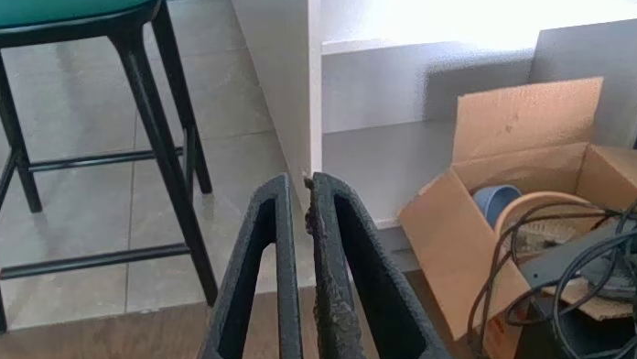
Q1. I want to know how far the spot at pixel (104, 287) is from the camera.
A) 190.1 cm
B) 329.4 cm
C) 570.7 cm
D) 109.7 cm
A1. D

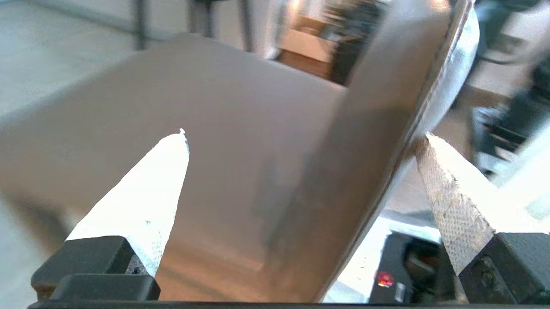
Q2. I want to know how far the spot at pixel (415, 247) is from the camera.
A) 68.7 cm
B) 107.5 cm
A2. A

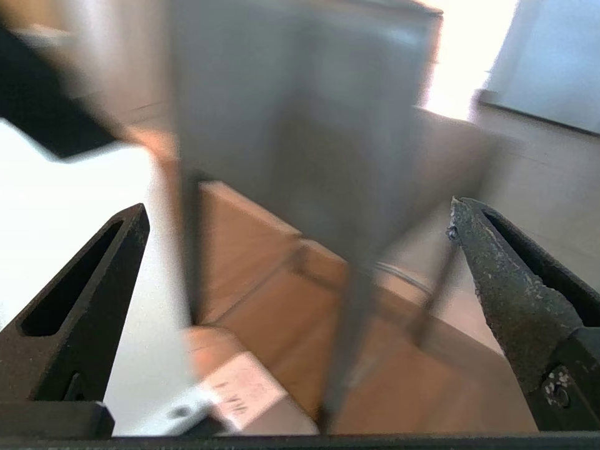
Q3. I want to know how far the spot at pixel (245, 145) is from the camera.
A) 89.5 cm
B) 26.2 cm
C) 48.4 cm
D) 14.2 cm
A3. C

